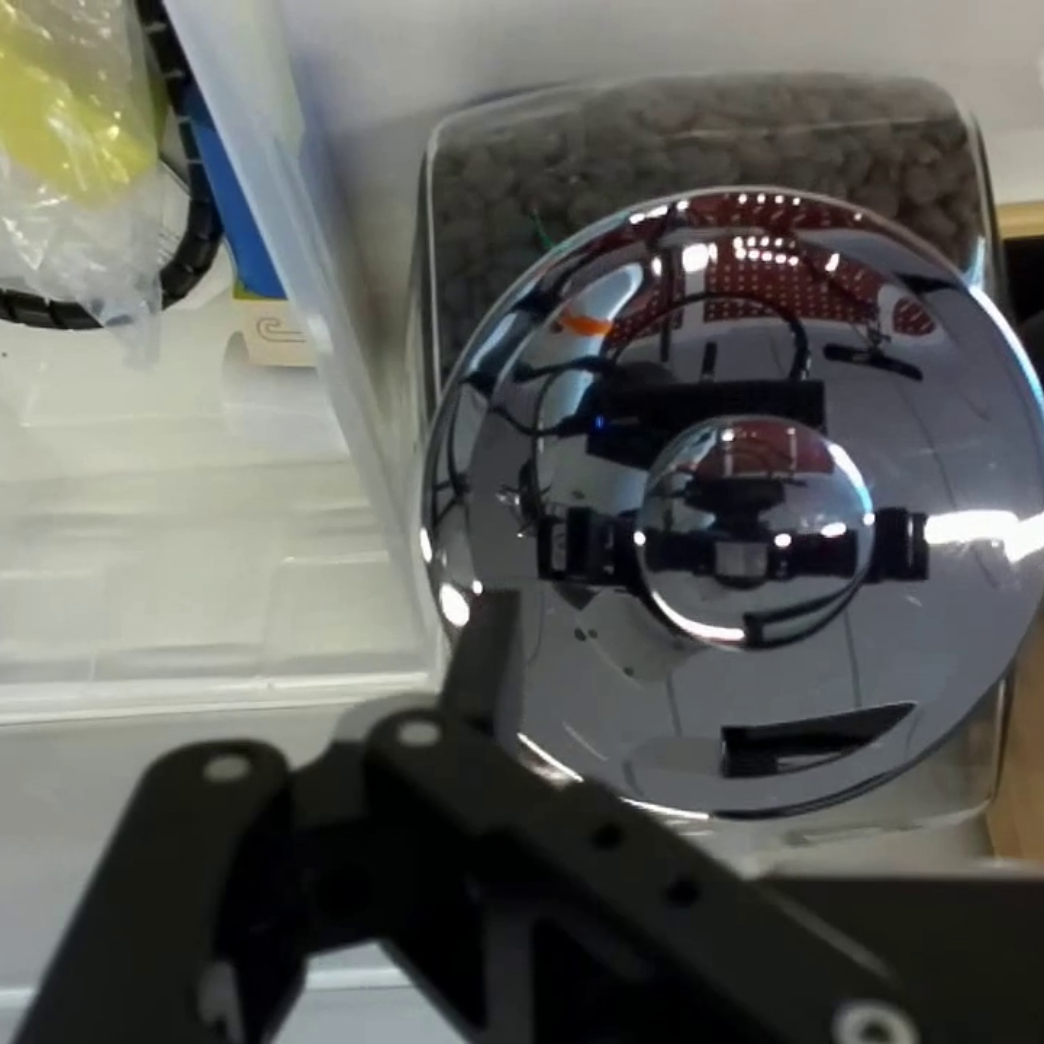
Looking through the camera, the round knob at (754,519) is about 8.0 inches away.
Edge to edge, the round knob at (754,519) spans 1.8 inches.
